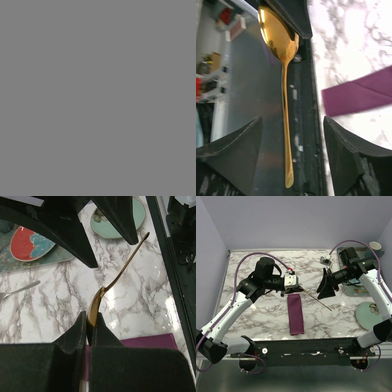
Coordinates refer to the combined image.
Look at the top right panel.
my fingertips and the napkin at <379, 86>, less than 700 mm apart?
yes
